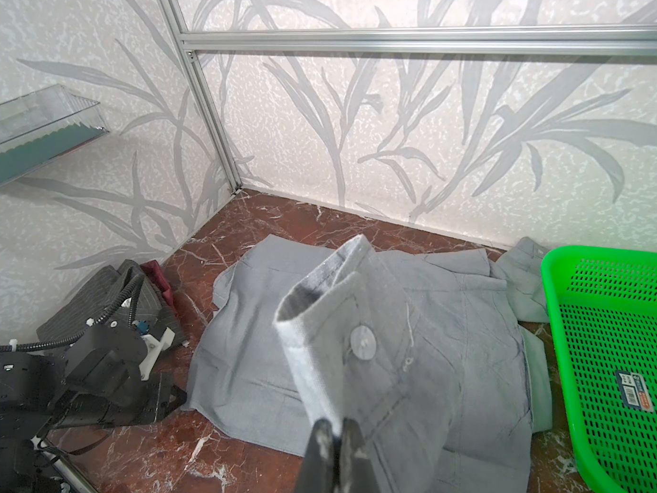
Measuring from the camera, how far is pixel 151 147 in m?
0.827

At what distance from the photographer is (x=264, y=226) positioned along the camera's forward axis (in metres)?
0.880

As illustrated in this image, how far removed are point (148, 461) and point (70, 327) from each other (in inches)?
12.53

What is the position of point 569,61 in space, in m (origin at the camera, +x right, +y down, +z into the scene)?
(0.372, -0.267, 0.493)

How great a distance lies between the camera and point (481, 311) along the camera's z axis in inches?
23.05

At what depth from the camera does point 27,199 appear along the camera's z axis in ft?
2.098

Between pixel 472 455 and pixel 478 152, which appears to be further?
pixel 478 152

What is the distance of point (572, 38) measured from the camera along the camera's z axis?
1.484 ft

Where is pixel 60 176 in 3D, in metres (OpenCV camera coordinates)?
(-0.557, -0.137, 0.677)

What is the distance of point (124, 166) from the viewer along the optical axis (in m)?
0.782

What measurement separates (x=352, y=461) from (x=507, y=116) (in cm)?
65.7

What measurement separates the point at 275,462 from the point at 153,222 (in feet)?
2.187

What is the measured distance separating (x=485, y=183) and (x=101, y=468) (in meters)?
0.851

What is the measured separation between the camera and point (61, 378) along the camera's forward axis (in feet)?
1.186

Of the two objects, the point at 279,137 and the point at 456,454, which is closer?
the point at 456,454

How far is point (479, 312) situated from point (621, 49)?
0.412 meters

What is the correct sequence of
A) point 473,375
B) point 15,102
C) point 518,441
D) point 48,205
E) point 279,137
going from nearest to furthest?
point 518,441 < point 473,375 < point 15,102 < point 48,205 < point 279,137

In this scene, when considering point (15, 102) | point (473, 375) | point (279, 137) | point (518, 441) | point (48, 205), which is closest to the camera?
point (518, 441)

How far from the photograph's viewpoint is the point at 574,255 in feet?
1.822

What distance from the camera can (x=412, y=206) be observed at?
0.806 metres

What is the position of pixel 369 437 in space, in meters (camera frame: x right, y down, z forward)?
(0.014, 0.059, 0.105)

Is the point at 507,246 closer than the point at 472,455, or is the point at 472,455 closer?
the point at 472,455

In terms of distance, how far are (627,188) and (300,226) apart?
671 millimetres
